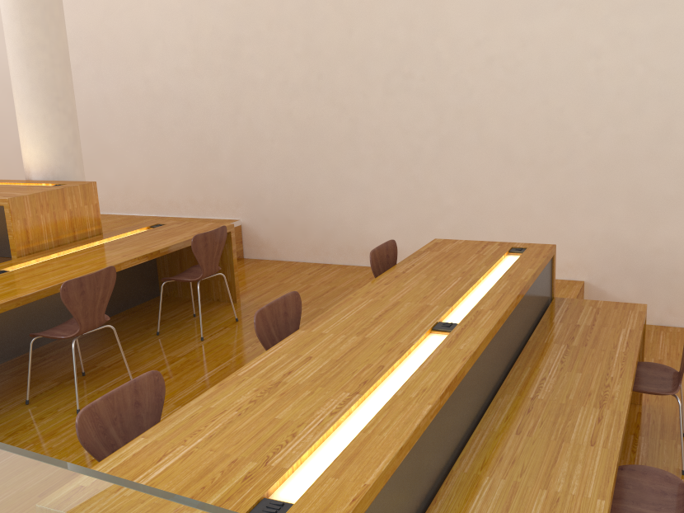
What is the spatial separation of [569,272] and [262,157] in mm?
2896

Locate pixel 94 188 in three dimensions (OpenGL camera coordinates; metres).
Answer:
(-1.76, 0.48, -5.26)

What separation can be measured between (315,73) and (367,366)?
13.7 feet

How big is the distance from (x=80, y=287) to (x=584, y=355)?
2.52 m

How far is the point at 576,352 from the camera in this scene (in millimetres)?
3478

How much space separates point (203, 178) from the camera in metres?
7.03

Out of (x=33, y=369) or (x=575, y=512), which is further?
(x=33, y=369)

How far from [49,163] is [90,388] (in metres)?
2.16

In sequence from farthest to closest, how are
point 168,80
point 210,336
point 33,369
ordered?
1. point 168,80
2. point 210,336
3. point 33,369

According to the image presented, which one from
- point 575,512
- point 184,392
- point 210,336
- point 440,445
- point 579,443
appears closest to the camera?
point 575,512

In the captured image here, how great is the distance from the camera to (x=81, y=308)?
379 cm

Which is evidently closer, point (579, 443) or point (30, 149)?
point (579, 443)

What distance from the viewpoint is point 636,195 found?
5.39 metres

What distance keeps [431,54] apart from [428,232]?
146cm

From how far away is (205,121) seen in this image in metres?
6.87

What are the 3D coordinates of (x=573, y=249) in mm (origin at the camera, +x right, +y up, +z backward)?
(1816, 55, -5690)

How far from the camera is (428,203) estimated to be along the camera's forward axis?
6117 mm

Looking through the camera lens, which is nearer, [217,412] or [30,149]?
[217,412]

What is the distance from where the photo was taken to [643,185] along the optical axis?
5360 mm

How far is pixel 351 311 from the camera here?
10.7 feet

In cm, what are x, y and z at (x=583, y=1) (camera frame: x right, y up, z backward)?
(176, 185, -524)

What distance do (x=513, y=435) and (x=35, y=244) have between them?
11.3 feet

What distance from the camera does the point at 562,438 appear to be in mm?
2670
